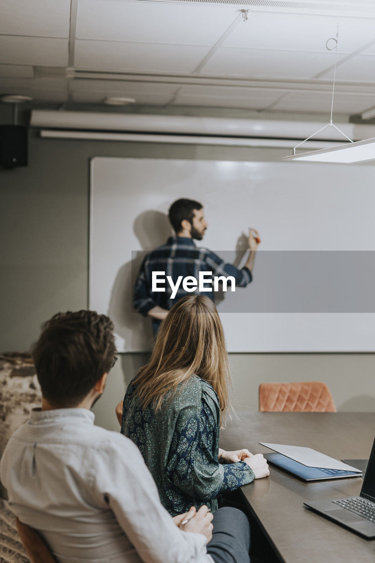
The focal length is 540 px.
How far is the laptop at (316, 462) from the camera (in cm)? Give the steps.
Edges: (259, 442), (345, 478)
Real span: about 35.5 cm
Span in pixels = sqrt((345 - 259)^2 + (478 - 442)^2) = 93 px
Distance = focal length * real span / span in pixels = 540 * 35.5 / 93 = 206.1 cm
